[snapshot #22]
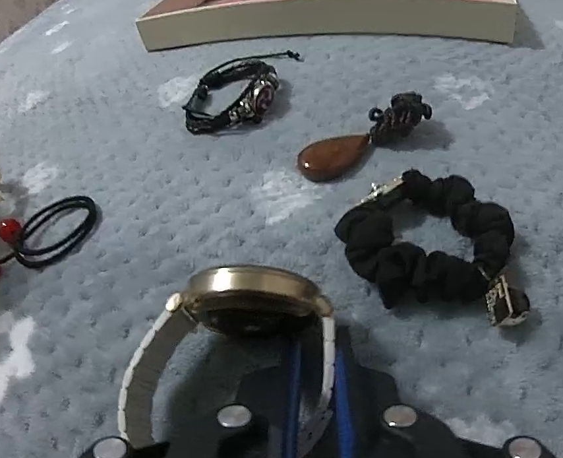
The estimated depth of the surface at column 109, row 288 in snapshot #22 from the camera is 17 cm.
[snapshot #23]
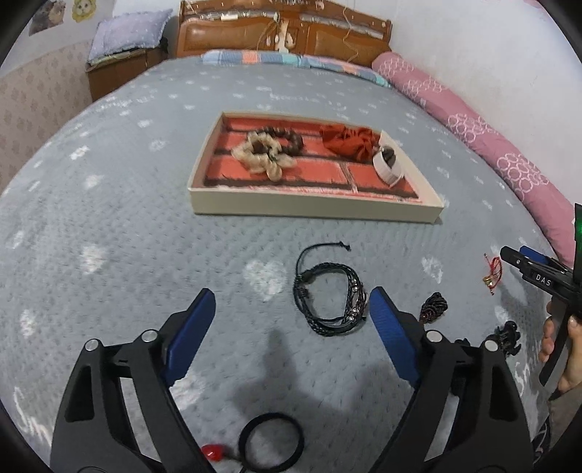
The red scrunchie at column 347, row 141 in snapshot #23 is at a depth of 34 cm.
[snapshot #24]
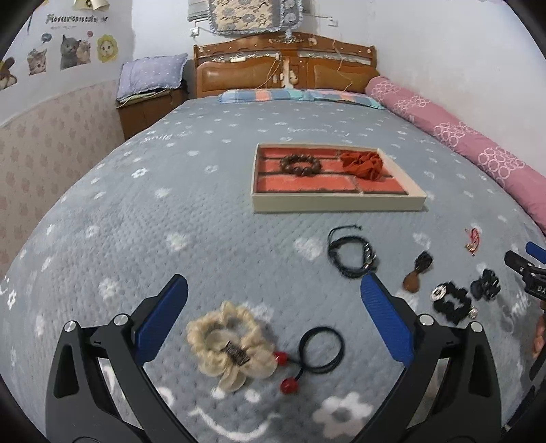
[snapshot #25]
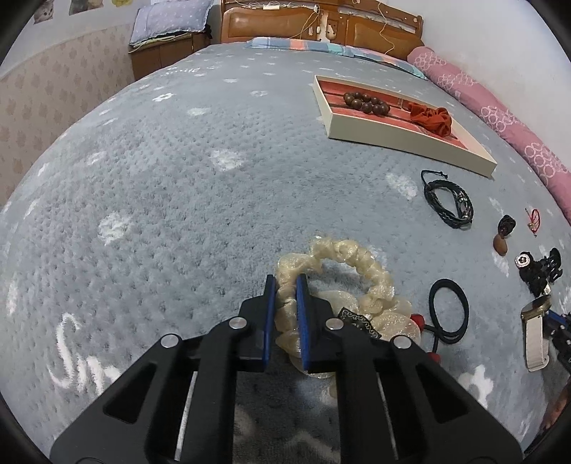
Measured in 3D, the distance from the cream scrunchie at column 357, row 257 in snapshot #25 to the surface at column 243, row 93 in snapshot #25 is 37 cm.
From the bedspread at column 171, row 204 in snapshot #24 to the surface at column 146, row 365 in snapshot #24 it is 28 cm.
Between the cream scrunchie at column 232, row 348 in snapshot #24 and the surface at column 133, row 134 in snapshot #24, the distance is 208 cm.
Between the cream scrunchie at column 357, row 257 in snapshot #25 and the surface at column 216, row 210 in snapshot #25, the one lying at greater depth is the surface at column 216, row 210 in snapshot #25.
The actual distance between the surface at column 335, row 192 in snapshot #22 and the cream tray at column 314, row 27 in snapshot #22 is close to 18 cm.
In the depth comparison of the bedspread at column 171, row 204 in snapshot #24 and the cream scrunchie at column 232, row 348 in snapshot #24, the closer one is the cream scrunchie.
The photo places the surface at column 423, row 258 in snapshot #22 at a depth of 13 cm.
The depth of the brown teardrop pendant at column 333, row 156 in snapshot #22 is 19 cm.
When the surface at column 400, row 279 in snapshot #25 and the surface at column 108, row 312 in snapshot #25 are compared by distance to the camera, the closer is the surface at column 108, row 312 in snapshot #25.
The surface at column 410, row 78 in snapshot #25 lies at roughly 92 cm from the camera.
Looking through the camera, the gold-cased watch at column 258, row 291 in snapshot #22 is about 11 cm away.
